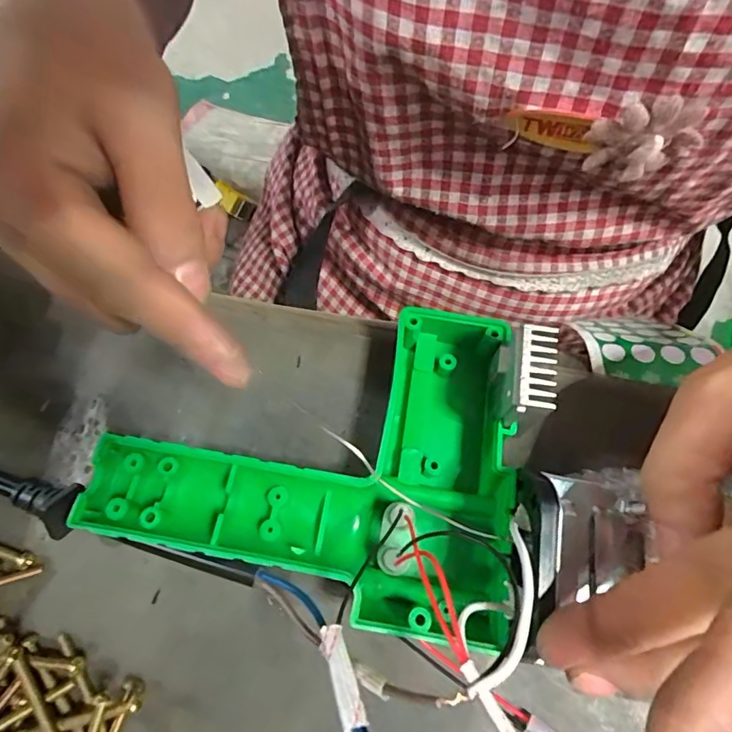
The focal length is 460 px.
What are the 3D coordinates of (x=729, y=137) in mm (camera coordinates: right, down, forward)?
(128, -80, 160)

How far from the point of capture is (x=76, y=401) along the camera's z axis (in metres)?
0.208

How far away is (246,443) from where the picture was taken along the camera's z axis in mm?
197

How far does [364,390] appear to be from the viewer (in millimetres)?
204

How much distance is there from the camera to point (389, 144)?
0.708ft

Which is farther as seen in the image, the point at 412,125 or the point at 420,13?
the point at 412,125

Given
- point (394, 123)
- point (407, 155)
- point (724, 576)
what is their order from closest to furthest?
point (724, 576) → point (394, 123) → point (407, 155)

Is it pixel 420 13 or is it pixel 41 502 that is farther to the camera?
pixel 41 502

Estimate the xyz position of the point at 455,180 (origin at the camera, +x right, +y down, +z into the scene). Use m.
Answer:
(0.045, -0.094, 0.230)

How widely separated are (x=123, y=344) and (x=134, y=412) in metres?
0.034

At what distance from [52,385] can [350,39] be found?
19.9 centimetres

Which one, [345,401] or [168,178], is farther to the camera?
[345,401]

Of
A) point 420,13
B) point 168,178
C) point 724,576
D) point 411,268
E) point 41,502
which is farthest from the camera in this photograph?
point 411,268

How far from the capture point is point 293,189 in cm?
35.7

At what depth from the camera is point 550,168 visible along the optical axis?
21.8 centimetres

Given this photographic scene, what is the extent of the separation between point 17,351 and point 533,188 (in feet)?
0.886

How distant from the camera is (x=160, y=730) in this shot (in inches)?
6.34

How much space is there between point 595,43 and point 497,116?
4.0 cm

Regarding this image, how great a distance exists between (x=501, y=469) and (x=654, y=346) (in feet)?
0.353

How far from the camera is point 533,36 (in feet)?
0.505

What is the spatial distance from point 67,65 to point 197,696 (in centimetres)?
20.4

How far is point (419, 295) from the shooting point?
0.308 meters

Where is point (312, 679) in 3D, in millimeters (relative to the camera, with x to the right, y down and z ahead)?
(-20, 115, 166)
